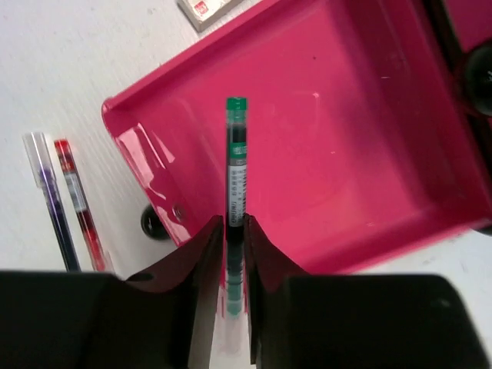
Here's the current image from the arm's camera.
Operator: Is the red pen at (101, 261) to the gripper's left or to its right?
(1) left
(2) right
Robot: 1
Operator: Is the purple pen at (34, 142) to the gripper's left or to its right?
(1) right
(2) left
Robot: 2
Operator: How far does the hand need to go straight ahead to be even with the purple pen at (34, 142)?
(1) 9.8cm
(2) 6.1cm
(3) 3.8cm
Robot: 1
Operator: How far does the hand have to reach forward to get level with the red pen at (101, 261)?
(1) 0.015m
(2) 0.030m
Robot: 2
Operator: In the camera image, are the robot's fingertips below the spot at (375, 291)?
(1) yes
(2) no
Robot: 2
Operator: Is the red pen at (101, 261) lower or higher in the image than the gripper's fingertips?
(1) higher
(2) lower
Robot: 2
